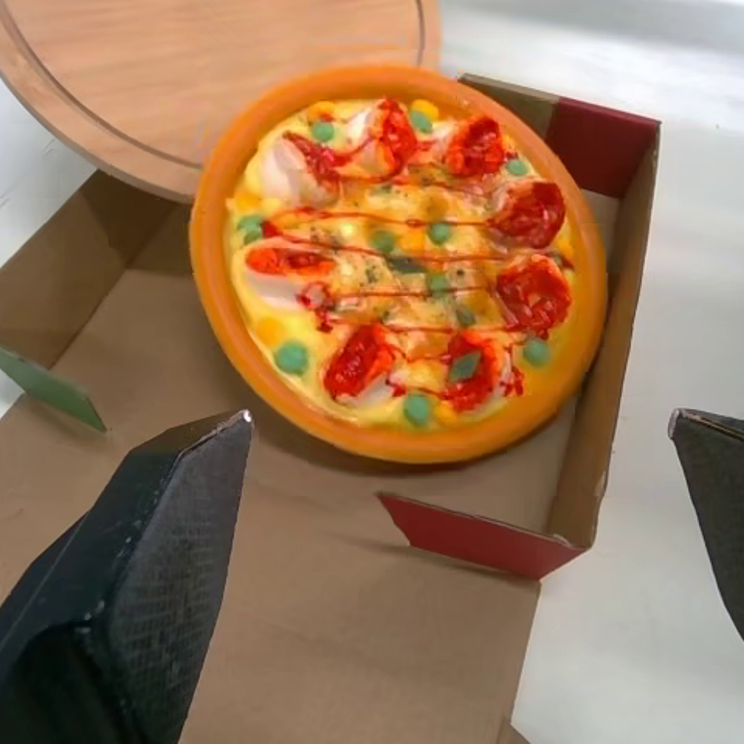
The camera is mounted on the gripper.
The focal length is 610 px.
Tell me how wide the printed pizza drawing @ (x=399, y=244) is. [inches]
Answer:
approx. 5.5 inches
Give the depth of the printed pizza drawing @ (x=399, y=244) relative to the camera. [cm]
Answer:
approx. 24.6 centimetres
